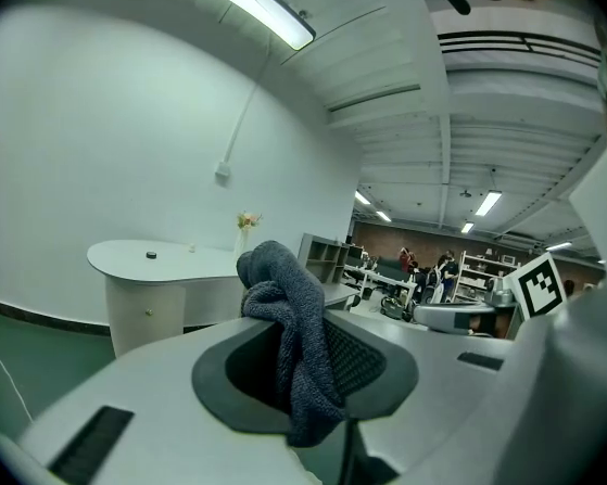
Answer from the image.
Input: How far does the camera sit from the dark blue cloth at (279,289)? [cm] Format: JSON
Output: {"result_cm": 10.6}
